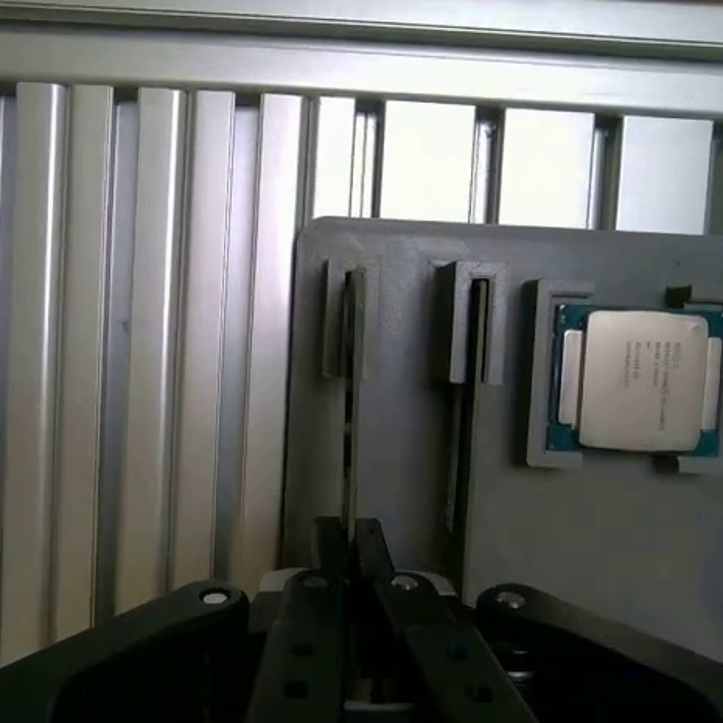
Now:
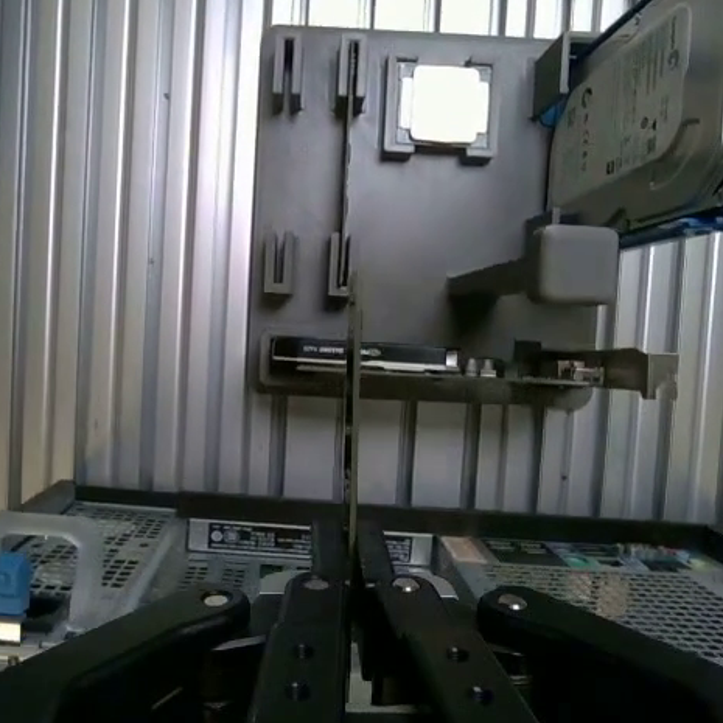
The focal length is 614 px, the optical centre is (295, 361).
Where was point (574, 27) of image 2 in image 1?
out of view
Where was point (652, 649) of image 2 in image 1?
on the gripper
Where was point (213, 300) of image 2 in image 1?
hidden
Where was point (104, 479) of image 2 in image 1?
out of view
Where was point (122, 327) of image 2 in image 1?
out of view
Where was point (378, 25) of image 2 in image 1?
[509, 213]
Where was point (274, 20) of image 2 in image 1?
[320, 201]
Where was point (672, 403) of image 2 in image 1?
out of view
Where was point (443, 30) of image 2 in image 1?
[626, 222]
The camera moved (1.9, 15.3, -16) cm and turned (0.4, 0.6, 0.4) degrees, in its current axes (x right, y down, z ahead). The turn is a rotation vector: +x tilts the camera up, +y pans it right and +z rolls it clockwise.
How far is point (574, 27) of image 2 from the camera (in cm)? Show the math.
Same point in image 1: out of view, so can't triangulate
Depth ~ 36.5 cm
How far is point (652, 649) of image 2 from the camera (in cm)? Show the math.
Same point in image 1: it moves with the camera, so can't triangulate
Depth ~ 8.6 cm
